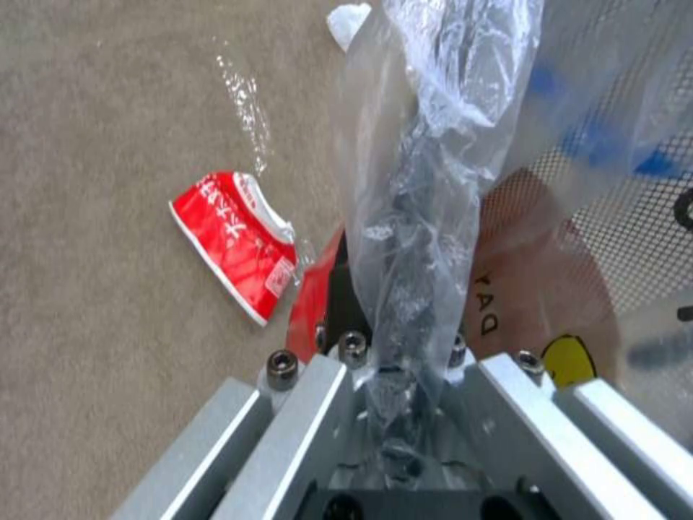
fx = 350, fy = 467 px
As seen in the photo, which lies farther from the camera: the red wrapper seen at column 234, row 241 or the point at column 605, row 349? Out of the red wrapper seen at column 234, row 241 and the point at column 605, row 349, the one further from the camera is the red wrapper seen at column 234, row 241.
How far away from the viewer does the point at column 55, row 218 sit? The point at column 55, row 218 is at a depth of 423 mm.
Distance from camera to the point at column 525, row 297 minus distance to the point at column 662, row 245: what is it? Along the optical axis, the point at column 525, row 297 is offset behind the point at column 662, row 245 by 54 mm.
